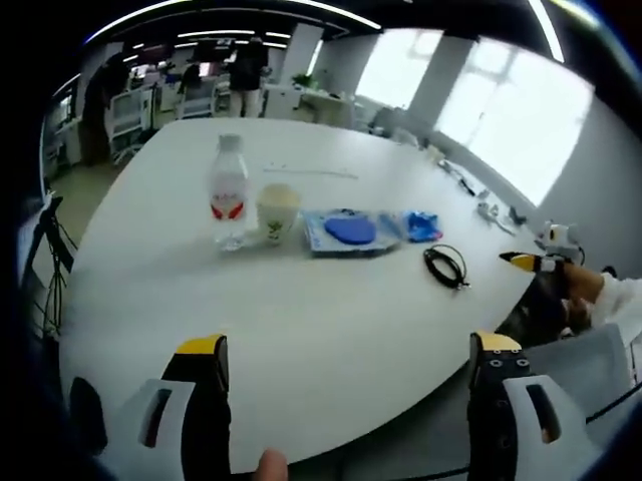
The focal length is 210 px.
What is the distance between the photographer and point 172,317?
19.4cm

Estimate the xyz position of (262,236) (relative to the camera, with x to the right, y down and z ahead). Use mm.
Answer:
(-128, -17, 330)

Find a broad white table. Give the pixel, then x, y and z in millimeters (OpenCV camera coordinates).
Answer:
(301, 301), at (-55, 74, 283)

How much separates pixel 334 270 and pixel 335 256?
0.105 feet

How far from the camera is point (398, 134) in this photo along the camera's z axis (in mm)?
1989

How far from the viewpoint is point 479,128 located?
1918mm

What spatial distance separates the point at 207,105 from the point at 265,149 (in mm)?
2276

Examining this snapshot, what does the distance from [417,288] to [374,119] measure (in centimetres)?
293.1

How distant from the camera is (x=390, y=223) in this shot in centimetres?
45.3

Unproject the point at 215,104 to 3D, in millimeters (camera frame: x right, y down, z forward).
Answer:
(-1542, -1743, 1820)

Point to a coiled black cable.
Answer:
[446, 266]

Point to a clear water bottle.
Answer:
(229, 192)

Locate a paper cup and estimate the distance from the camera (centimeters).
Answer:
(277,211), 28.4 centimeters

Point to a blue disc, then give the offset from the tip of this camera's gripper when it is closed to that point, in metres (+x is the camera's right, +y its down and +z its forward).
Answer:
(347, 231), offset (0.014, -0.079, 0.276)

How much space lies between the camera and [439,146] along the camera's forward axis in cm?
243.0

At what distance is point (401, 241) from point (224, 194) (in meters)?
0.337

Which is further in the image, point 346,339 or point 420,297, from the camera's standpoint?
point 420,297

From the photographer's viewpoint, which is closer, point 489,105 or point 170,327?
point 170,327

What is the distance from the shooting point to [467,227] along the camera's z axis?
2.194ft

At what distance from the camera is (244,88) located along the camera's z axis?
1821mm

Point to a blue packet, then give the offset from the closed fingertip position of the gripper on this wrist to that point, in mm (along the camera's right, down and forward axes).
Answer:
[419,225], offset (203, -105, 392)

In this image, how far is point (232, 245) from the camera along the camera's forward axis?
29.5 centimetres
